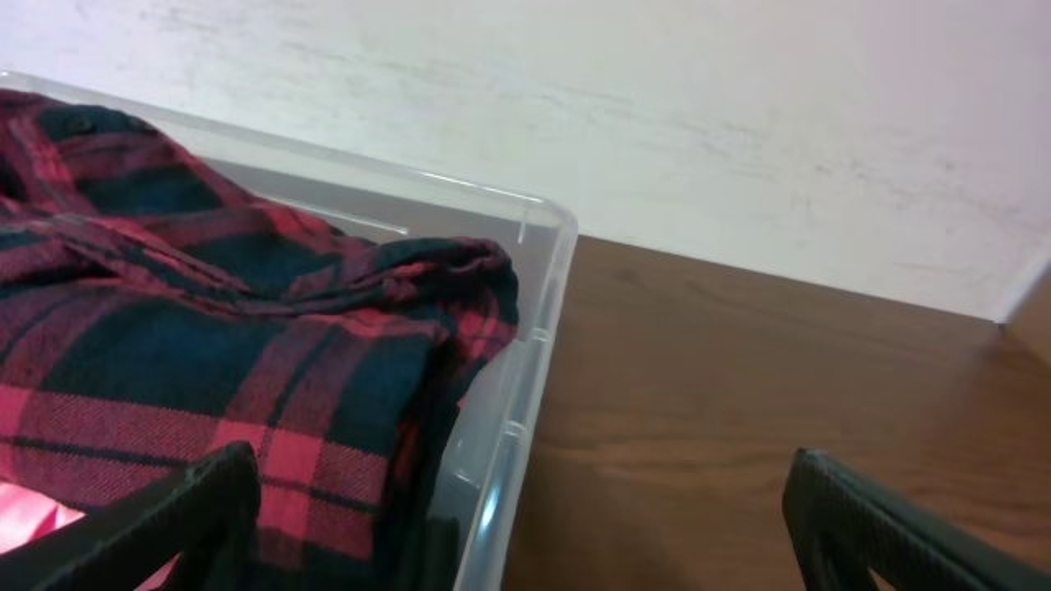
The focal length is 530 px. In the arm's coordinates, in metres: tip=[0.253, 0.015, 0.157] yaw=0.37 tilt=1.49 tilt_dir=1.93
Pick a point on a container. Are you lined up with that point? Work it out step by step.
Container: pixel (388, 202)
Where the gripper would land if lowered vertically: below the image
Gap right in the image ~ -0.080 m
Gap up in the image ~ 0.255 m
Image right, in the arm's axes = (cos(yaw), sin(yaw)) = (cos(0.37), sin(0.37)) = (0.932, 0.362)
Image up, in the arm's axes = (-sin(yaw), cos(yaw)) = (-0.362, 0.932)
Move = gap right * image right + gap up * image up = -0.080 * (0.932, 0.362) + 0.255 * (-0.362, 0.932) = (-0.167, 0.209) m
Goal = tip + move = (0.253, 0.015) + (-0.167, 0.209) = (0.086, 0.224) m
Length of the move = sqrt((-0.167)**2 + 0.209**2) = 0.268 m
Lined up (within 0.02 m)? 0.268 >= 0.02, so no
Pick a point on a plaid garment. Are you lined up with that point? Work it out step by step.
Plaid garment: pixel (214, 325)
Where the gripper would land if lowered vertically: below the image
Gap right in the image ~ -0.095 m
Gap up in the image ~ 0.076 m
Image right, in the arm's axes = (cos(yaw), sin(yaw)) = (cos(0.37), sin(0.37)) = (0.932, 0.362)
Image up, in the arm's axes = (-sin(yaw), cos(yaw)) = (-0.362, 0.932)
Move = gap right * image right + gap up * image up = -0.095 * (0.932, 0.362) + 0.076 * (-0.362, 0.932) = (-0.116, 0.036) m
Goal = tip + move = (0.253, 0.015) + (-0.116, 0.036) = (0.137, 0.051) m
Length of the move = sqrt((-0.116)**2 + 0.036**2) = 0.121 m
Lined up (within 0.02 m)? 0.121 >= 0.02, so no
